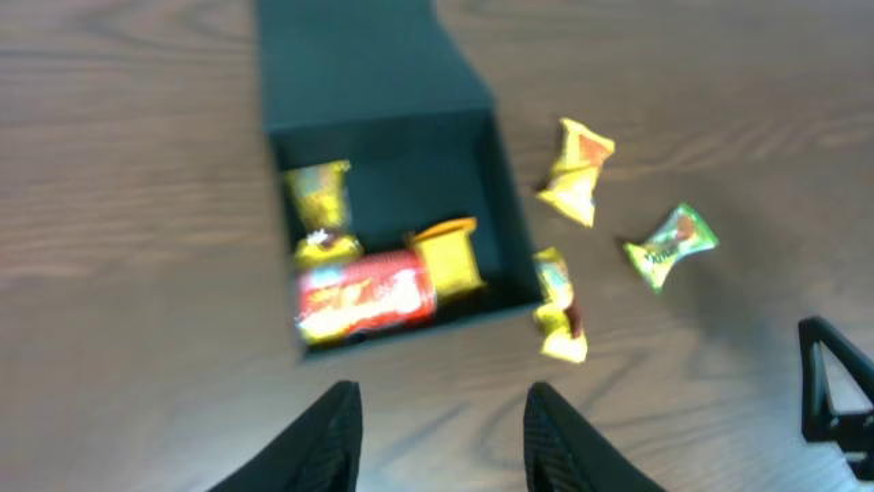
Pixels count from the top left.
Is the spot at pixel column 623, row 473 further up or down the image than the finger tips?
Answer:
In the image, the spot at pixel column 623, row 473 appears further down.
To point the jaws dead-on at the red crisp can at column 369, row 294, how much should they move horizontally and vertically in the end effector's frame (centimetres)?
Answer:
Aligning the claw with the red crisp can at column 369, row 294 in the gripper frame takes 5.4cm to the left and 11.1cm down.
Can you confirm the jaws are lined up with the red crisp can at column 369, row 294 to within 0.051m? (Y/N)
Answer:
N
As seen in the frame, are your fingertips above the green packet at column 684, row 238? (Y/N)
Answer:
N.
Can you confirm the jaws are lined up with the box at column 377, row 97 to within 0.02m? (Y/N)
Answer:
N
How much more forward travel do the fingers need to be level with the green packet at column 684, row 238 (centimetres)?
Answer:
In the pointing direction, the distance still to close between the jaws and the green packet at column 684, row 238 is 34.5cm.
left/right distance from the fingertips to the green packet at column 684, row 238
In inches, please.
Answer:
In the left-right direction, the green packet at column 684, row 238 is displaced from the claw by 10.0in to the right.
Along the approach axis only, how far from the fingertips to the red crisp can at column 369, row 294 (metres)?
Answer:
The axial distance from the jaws to the red crisp can at column 369, row 294 is 0.219m.
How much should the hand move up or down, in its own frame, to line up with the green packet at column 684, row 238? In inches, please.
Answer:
For the arm to point straight at the green packet at column 684, row 238, its up/down shift in the gripper's frame is 4.8in down.
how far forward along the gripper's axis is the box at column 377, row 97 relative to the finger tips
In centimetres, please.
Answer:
Looking down the gripper's axis, the fingertips are behind the box at column 377, row 97 by 32.7cm.
